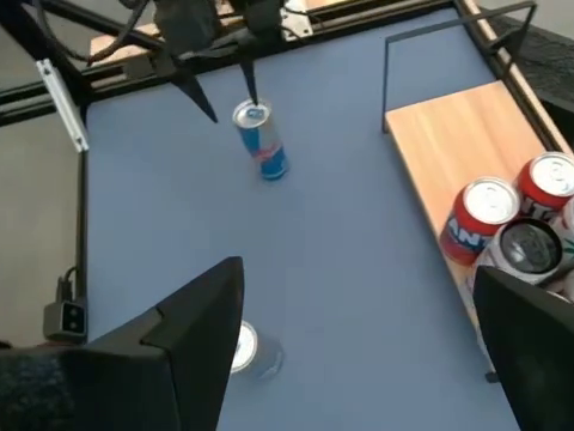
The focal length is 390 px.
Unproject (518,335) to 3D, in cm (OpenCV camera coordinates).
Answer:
(5.1, 2.6, 8.0)

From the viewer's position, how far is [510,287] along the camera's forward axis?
84 millimetres

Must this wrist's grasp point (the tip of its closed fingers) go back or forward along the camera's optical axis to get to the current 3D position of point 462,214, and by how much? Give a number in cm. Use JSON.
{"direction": "forward", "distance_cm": 28.9}

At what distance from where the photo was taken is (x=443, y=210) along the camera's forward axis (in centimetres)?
53.4

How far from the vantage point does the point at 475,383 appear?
1.519ft

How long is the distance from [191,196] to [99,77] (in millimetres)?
341

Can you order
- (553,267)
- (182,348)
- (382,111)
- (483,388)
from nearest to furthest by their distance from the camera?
(182,348), (553,267), (483,388), (382,111)

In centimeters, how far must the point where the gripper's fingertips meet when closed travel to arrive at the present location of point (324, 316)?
45.2

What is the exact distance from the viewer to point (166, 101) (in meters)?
0.80

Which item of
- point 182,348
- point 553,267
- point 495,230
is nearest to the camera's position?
point 182,348

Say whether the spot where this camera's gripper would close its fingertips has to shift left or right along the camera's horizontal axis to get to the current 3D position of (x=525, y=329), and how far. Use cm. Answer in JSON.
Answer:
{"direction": "right", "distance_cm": 2.9}

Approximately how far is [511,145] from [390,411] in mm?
421

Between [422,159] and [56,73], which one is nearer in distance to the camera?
[422,159]

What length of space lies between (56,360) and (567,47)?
1.33 m

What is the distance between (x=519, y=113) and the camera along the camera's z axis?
1.904 feet

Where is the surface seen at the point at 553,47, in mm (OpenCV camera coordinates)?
(738, -468, 1005)

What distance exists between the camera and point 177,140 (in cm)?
74.1

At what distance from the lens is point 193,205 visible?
0.67m

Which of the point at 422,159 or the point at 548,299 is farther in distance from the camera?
the point at 422,159

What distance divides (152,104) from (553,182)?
2.353ft

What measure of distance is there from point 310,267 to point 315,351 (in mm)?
120

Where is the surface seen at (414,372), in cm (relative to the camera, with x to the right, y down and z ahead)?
(16.4, 20.2, 48.4)

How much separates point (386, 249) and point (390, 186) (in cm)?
11.1

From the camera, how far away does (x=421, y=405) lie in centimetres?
46.5

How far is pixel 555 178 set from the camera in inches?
14.02

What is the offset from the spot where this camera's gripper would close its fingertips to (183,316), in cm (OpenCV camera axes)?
(-4.1, -0.1, -3.4)
